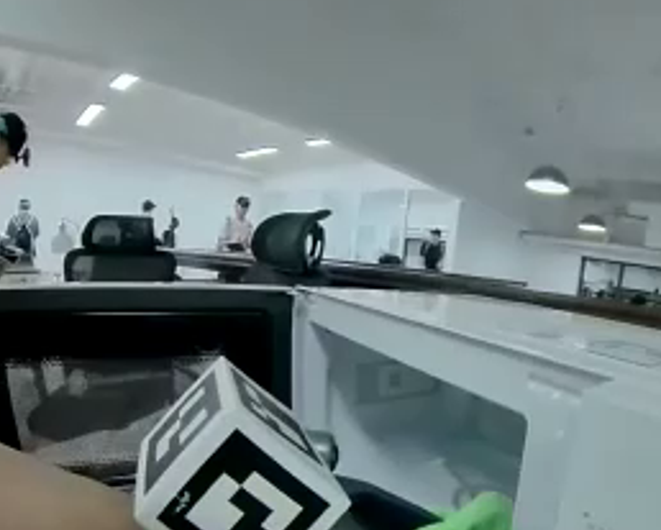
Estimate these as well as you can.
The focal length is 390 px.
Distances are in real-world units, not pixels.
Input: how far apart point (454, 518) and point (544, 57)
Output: 3.978 m
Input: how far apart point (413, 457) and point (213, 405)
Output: 0.370 m
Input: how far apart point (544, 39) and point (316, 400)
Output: 3.718 m
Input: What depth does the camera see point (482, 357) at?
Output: 0.180 m
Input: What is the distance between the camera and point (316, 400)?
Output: 0.414 m
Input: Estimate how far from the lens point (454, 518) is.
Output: 0.198 m
